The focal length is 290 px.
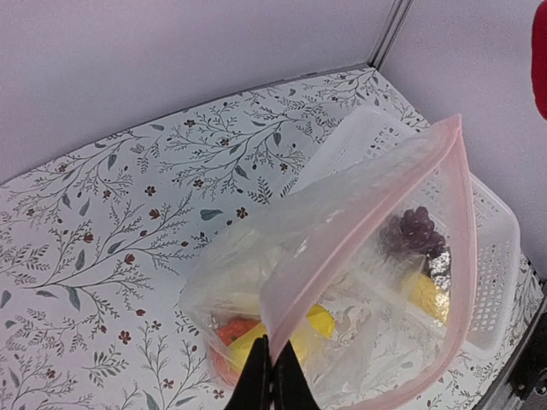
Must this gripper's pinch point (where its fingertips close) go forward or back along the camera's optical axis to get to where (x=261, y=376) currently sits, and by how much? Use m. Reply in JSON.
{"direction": "back", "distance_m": 0.025}

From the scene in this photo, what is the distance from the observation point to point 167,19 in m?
0.349

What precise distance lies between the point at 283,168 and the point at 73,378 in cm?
43.9

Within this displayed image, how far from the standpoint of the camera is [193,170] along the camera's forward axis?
0.438 metres

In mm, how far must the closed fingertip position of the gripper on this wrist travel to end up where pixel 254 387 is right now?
31

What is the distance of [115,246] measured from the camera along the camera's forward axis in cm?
36.1

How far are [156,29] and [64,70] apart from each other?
0.148 meters

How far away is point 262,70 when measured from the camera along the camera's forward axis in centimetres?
54.5

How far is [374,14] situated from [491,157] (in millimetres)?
424

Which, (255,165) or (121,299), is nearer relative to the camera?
(121,299)

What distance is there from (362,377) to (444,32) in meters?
0.692

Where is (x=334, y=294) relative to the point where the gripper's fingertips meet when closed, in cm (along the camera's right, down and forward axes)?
(8.1, 6.6, 25.9)

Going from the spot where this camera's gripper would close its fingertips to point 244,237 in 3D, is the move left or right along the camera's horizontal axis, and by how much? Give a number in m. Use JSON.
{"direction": "left", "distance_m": 0.037}

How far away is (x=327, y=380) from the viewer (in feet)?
1.027

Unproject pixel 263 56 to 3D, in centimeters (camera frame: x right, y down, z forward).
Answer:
(-1.4, -27.8, 51.4)

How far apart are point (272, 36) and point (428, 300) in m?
0.506

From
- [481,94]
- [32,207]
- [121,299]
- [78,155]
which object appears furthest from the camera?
[481,94]

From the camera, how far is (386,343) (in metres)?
0.322

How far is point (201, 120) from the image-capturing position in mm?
489

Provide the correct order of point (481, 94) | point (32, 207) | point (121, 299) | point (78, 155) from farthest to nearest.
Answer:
point (481, 94) → point (78, 155) → point (32, 207) → point (121, 299)

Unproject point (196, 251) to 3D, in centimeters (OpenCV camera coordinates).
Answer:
(-10.0, 6.7, 37.9)

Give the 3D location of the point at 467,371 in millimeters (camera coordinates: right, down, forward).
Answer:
(317, 274, 338)

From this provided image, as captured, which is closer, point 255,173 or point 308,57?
point 255,173

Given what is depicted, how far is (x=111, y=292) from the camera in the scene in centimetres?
33.1

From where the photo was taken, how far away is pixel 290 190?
44.9 cm

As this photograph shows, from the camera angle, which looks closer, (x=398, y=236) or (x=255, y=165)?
(x=398, y=236)

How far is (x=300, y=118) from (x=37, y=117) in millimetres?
458
